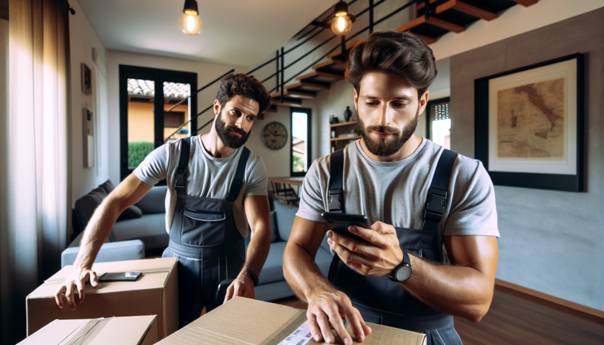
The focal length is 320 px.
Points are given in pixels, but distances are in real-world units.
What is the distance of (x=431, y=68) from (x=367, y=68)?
0.66 ft

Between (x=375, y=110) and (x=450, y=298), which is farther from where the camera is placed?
(x=375, y=110)

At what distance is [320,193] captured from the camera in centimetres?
114

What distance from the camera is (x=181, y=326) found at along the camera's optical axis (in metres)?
1.55

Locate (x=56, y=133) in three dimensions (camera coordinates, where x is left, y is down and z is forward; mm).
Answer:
(2135, -339, 2791)

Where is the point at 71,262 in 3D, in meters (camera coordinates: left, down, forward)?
(1.60, 0.62, 2.22)

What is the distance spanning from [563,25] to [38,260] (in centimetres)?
461

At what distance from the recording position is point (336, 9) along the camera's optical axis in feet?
12.4

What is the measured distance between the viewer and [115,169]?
625 centimetres

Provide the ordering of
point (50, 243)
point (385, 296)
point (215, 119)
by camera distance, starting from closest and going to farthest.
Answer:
point (385, 296) < point (215, 119) < point (50, 243)

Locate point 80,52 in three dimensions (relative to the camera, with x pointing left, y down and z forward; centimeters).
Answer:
(279, -151, 404)

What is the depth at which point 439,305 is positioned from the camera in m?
0.87

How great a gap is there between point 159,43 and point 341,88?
12.2 ft

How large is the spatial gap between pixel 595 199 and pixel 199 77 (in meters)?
6.67

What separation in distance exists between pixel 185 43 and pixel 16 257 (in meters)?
4.60

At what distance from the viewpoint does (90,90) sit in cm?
444

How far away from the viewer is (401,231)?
1.02 metres

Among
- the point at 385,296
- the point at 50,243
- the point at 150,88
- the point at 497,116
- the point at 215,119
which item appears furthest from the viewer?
the point at 150,88

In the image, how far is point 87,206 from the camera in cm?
320

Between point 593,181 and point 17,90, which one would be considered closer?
point 17,90

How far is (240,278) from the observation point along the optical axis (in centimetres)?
120

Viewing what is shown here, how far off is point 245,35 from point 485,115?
3825mm
